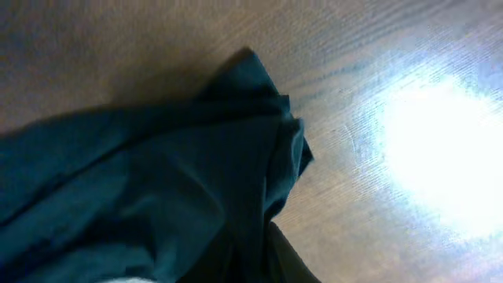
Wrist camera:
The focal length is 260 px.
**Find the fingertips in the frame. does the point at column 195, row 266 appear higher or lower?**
Lower.

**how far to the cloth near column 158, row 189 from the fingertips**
About 13.9 cm.

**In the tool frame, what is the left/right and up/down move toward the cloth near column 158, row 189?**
Left: 7.6 cm; down: 5.3 cm.

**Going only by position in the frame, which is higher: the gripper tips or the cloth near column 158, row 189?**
The cloth near column 158, row 189.

